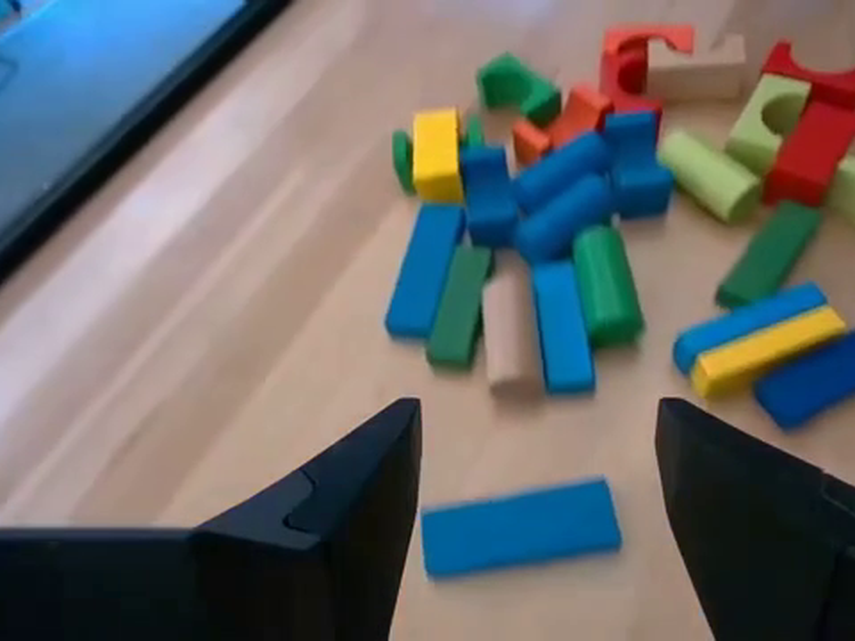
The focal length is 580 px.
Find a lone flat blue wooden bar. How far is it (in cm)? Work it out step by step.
Location: (519, 527)
Edge pixels: (422, 543), (616, 513)
Span in pixels = sqrt((616 - 422)^2 + (543 - 513)^2) = 196 px
Physical span ≈ 9.1 cm
Distance = focal length * physical span / span in pixels = 580 * 9.1 / 196 = 26.9 cm
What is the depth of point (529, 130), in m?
0.368
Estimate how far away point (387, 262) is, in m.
0.372
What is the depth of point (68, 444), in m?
0.346
